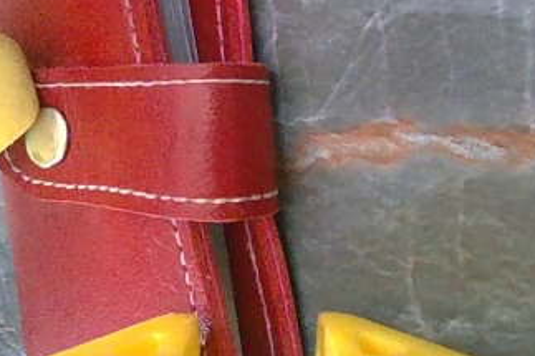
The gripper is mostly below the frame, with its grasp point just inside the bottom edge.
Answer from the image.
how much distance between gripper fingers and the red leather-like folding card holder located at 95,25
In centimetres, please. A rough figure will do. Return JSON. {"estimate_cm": 5}
